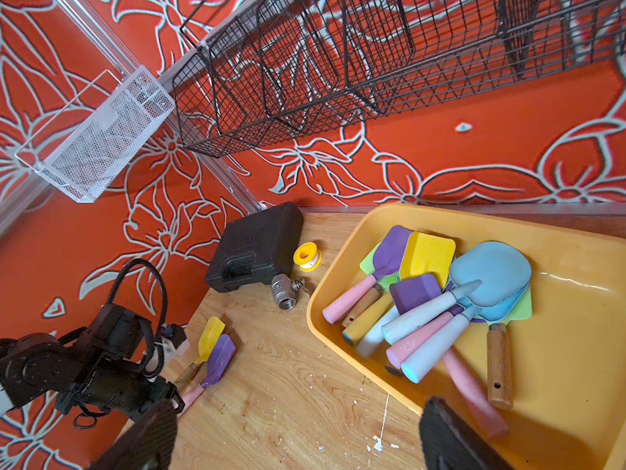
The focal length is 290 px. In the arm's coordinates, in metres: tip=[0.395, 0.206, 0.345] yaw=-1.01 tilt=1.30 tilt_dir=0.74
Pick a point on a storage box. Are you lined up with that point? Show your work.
Storage box: at (590, 356)
Spot straight below the gripper: below the image
Offset right in the image: about 0.156 m
Offset up in the image: about 0.113 m
Image right, in the arm's axes = (cos(yaw), sin(yaw)) = (cos(-1.01), sin(-1.01)) = (0.532, -0.847)
Image up, in the arm's axes = (-sin(yaw), cos(yaw)) = (0.847, 0.532)
Move = offset right * image right + offset up * image up = 0.156 * (0.532, -0.847) + 0.113 * (0.847, 0.532) = (0.179, -0.072) m
New position = tip + move = (0.395, 0.206) + (0.179, -0.072) = (0.574, 0.134) m
Distance to move = sqrt(0.179^2 + (-0.072)^2) = 0.193 m
Lined up (within 0.02 m)? 0.193 >= 0.02, so no
